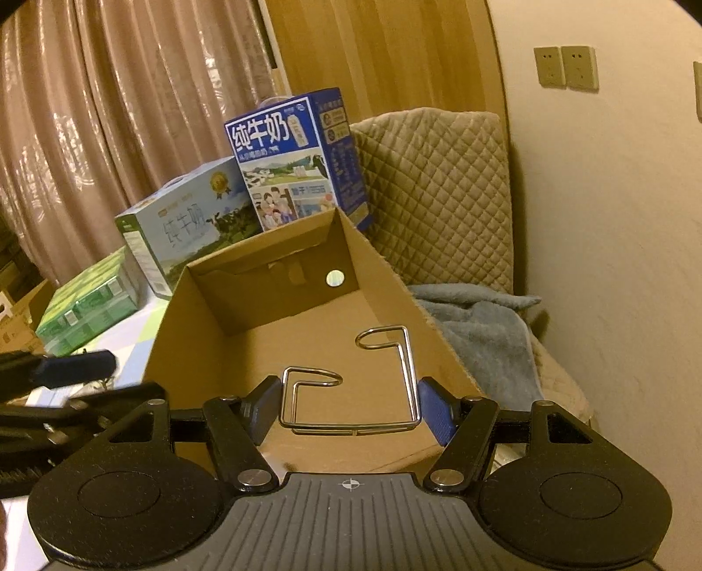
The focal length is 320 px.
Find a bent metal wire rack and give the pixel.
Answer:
(351,428)

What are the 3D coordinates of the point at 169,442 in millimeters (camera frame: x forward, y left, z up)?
(64, 42, -32)

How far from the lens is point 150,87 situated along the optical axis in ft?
3.541

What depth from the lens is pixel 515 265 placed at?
899 mm

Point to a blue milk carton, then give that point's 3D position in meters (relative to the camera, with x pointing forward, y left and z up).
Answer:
(294,158), at (0.530, 0.097, 0.254)

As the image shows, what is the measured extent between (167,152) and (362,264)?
1424mm

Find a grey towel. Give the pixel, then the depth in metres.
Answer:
[483, 325], 0.650 metres

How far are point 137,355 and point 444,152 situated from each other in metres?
0.725

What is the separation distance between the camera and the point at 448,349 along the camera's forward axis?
0.157m

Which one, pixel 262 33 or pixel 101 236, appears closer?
pixel 262 33

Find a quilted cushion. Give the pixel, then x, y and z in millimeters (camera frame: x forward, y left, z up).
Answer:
(443, 189), at (673, -206, 252)

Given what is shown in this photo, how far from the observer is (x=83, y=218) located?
1.283m

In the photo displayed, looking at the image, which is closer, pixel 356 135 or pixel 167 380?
pixel 167 380

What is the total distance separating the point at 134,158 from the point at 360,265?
144.2 cm

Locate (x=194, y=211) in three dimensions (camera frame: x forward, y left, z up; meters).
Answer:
(0.571, 0.302, 0.181)

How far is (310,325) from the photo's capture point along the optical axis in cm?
43.4

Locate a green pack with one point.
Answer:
[88,303]

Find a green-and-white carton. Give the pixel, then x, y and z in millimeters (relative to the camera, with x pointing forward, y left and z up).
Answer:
(184, 224), at (558, 314, 151)

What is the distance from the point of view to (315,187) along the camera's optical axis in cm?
55.2

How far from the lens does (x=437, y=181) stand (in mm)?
663

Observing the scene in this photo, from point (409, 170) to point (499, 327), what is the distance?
380 millimetres

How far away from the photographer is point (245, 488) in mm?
53

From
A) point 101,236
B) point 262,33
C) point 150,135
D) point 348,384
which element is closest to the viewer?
point 348,384
